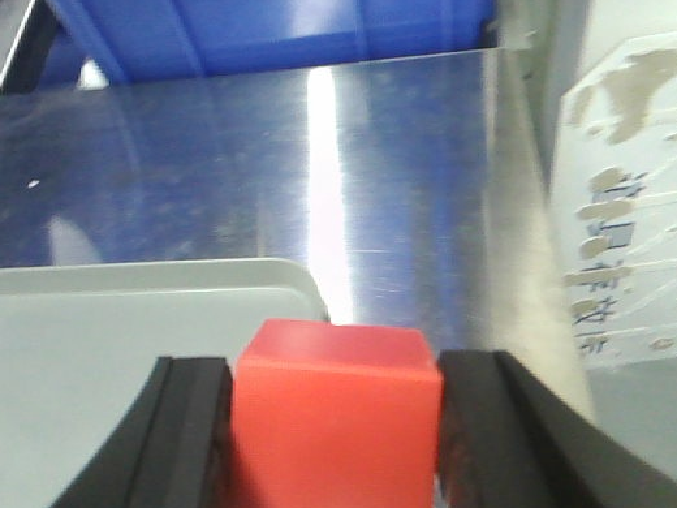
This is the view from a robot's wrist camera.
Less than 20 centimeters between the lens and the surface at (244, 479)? Yes
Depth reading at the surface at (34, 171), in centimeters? 47.6 centimeters
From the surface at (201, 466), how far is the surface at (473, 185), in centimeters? 34.1 centimeters
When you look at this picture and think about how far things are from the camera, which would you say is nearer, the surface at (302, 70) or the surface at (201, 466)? The surface at (201, 466)
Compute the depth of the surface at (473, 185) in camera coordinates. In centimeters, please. 40.3 centimeters
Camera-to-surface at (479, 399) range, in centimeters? 10.2 centimeters
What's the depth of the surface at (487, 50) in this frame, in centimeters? 48.8 centimeters
